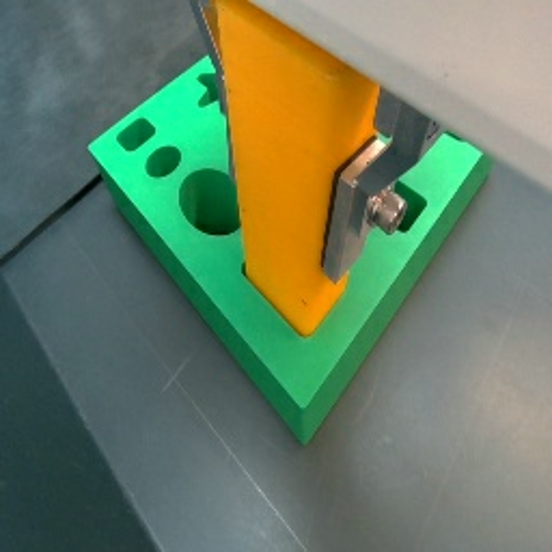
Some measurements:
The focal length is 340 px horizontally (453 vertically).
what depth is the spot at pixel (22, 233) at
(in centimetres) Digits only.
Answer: 28.8
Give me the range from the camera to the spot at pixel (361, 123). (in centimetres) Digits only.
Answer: 10.8
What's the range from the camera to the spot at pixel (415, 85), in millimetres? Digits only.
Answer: 65
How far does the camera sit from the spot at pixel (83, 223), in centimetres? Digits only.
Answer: 29.6
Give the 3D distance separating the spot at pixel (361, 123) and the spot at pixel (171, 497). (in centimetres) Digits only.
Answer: 17.5
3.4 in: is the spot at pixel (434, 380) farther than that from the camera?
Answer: Yes
